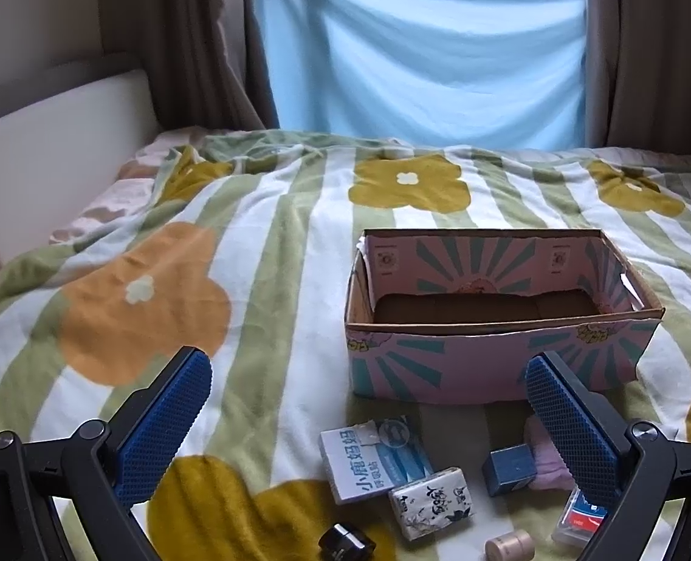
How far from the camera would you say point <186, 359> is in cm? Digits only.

10.3

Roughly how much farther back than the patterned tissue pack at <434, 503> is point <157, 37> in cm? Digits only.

60.1

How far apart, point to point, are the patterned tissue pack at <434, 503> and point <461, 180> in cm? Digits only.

64.3

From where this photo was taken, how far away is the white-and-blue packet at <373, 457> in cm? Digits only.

29.4

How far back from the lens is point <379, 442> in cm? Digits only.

30.5

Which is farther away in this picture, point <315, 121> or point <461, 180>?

point <315, 121>

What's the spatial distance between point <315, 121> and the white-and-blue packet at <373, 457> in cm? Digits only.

110.9

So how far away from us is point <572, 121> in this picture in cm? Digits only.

102.1

